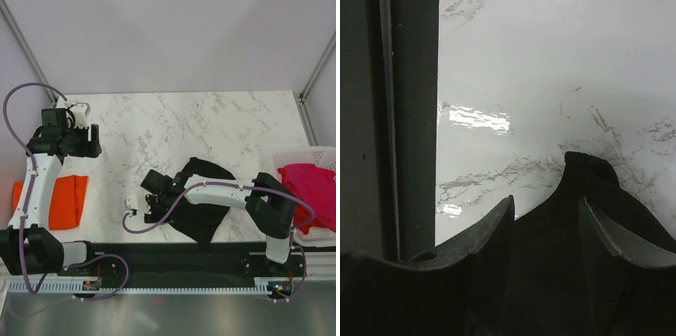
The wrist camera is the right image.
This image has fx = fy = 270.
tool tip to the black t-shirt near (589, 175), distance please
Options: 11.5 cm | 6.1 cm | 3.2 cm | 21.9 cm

3.2 cm

